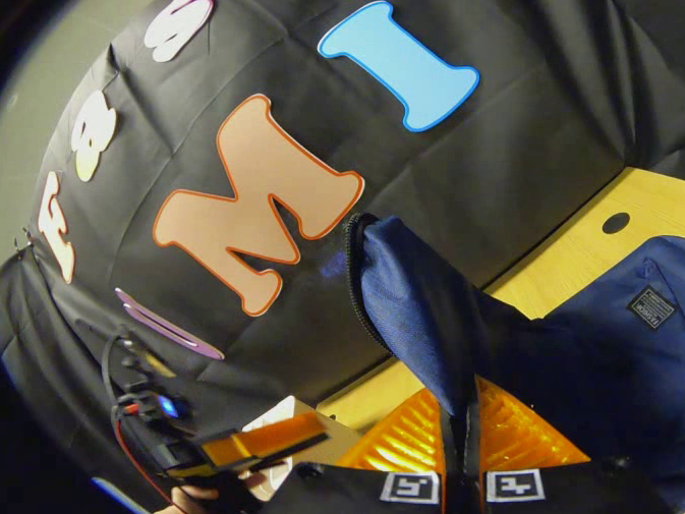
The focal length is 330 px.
<question>Which is closer: the point at [389, 37], the point at [262, 300]? Reply in plain English.</question>
<answer>Closer: the point at [389, 37]</answer>
<question>Of the point at [458, 46] and the point at [281, 60], which lies nearer to the camera? Reply in plain English.</question>
<answer>The point at [458, 46], I think.</answer>
<question>which is deeper the point at [260, 64] or the point at [527, 78]
Reply in plain English.</question>
<answer>The point at [260, 64] lies farther out.</answer>
<question>how far the point at [262, 300] from the point at [458, 46]
Reply in plain English.</question>
<answer>My estimate is 17.6 in.</answer>
<question>Estimate depth: the point at [288, 143]. Reply in plain English.</question>
<answer>About 13.9 in from the camera.</answer>
